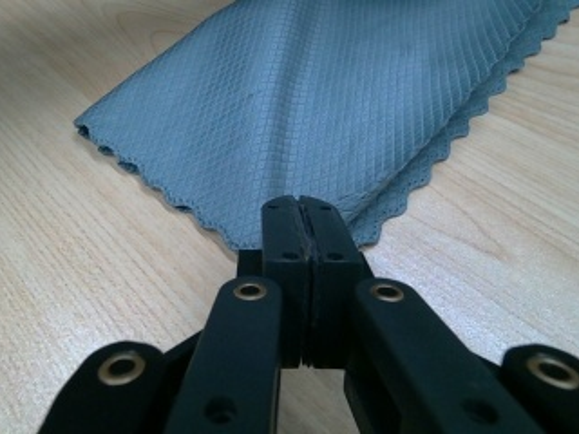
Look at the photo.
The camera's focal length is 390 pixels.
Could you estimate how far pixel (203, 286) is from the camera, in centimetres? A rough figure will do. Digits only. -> 12
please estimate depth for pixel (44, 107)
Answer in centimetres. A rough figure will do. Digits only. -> 16
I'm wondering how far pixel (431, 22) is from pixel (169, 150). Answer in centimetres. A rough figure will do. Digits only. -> 13
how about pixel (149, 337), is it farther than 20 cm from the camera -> No
